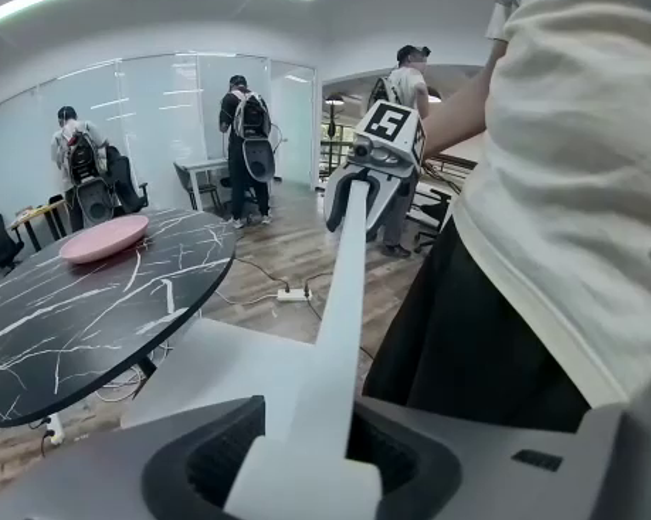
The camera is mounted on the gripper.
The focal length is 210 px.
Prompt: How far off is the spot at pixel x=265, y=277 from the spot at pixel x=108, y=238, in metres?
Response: About 1.2 m apart.

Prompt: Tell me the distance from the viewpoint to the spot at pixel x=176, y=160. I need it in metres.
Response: Close to 2.6 m.

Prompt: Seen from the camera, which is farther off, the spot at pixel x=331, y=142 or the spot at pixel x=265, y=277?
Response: The spot at pixel x=331, y=142 is farther.

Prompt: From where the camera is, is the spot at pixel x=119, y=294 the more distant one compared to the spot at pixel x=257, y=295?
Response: No.

